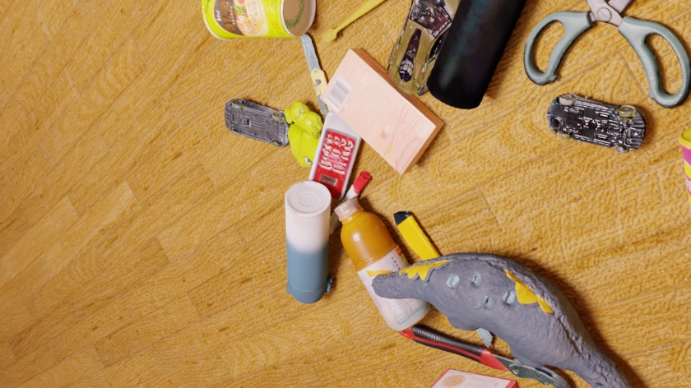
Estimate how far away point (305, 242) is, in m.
1.067
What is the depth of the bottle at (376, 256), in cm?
104.1
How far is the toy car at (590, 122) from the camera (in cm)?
79.8
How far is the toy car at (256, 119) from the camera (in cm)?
113.9
